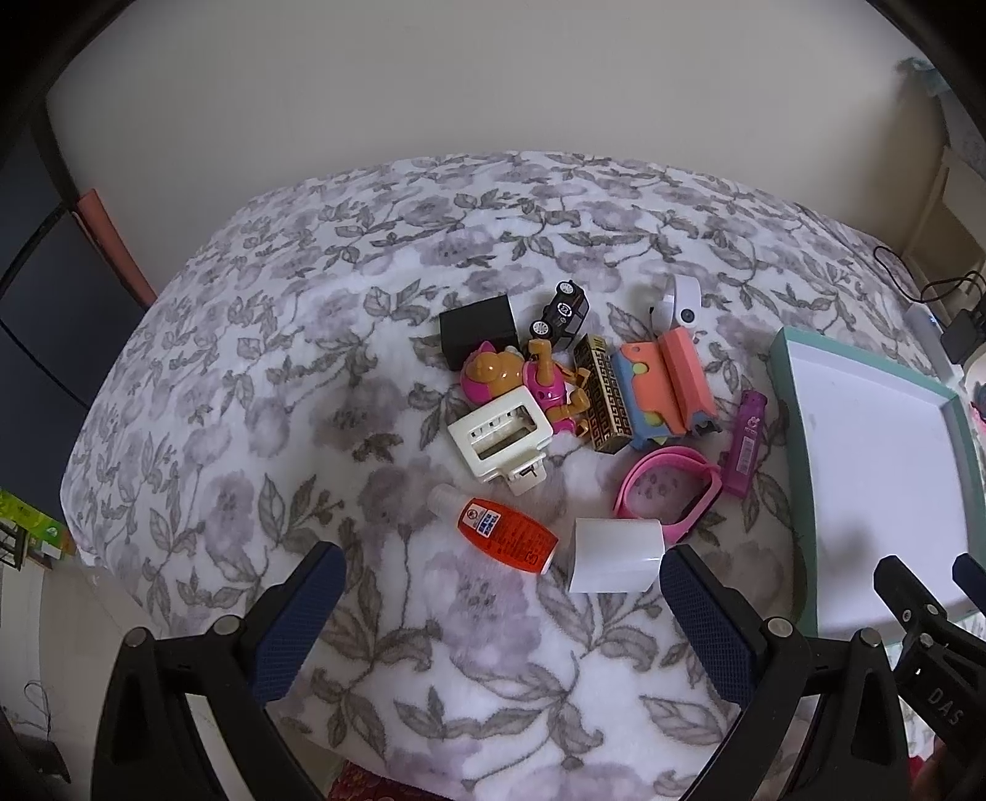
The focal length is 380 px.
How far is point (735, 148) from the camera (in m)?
0.352
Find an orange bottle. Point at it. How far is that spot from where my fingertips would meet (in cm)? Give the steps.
Where the fingertips would meet: at (498, 531), depth: about 13.1 cm
Orange bottle: at (498, 529), depth: about 18.8 cm
Forward = object depth - fingertip depth = 18.8 - 13.1 = 5.7 cm
Right of the fingertips: about 0.0 cm
Down from the fingertips: about 1.4 cm
Straight-line distance = sqrt(forward^2 + right^2 + down^2) = sqrt(5.7^2 + 0.0^2 + 1.4^2) = 5.9 cm
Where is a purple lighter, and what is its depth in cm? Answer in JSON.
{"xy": [741, 460], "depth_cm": 19.8}
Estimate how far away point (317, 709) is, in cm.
15.9
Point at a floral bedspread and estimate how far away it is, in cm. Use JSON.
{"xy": [275, 410], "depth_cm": 26.5}
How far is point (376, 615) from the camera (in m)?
0.187
